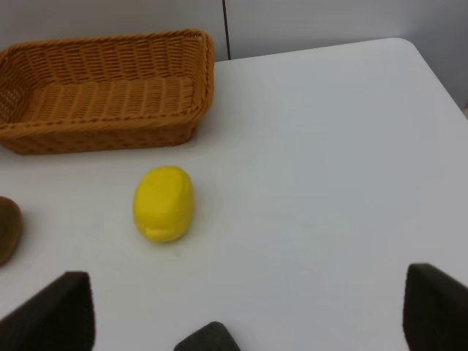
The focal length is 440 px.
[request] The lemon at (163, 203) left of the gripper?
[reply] Yes.
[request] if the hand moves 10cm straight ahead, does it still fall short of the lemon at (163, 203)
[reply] Yes.
